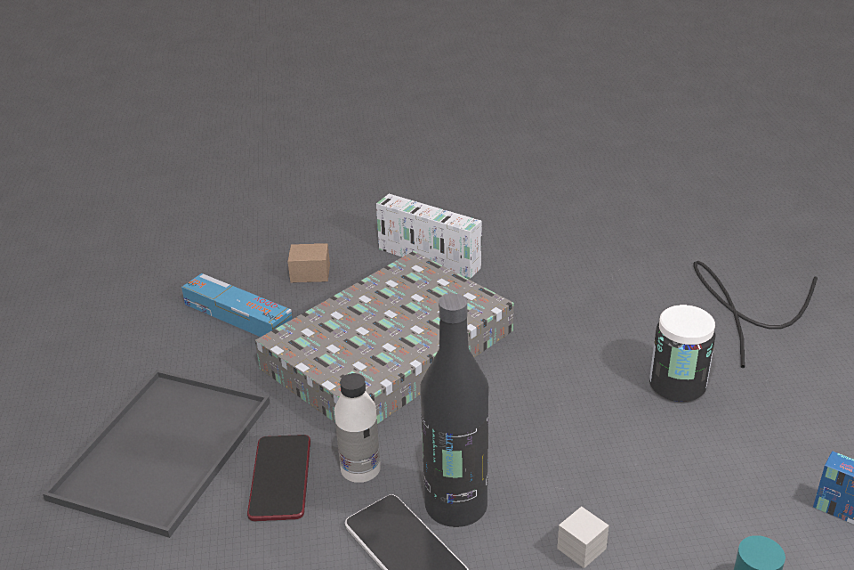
[request] What's the range from the camera to the bottle at (x=455, y=424)? Spell it out.
[reply] one hundred eight centimetres
[request] I'd like to know the distance between the jar at (x=682, y=353) and the box at (x=234, y=305). Spell it out.
[reply] sixty-six centimetres
[request] Along the viewing direction, how far away is pixel (x=469, y=231)? Spell it out.
[reply] one hundred fifty-four centimetres
[request] Which of the jar at (x=682, y=353) and the box at (x=234, y=305) is at the front, depth-wise?
[reply] the jar
[request] Report the depth difference of pixel (x=75, y=28) with respect to pixel (x=57, y=337). Spell it out.
[reply] one hundred eleven centimetres
[request] Between pixel (x=412, y=394) and pixel (x=537, y=53), what's closest to the camera?
[reply] pixel (x=412, y=394)
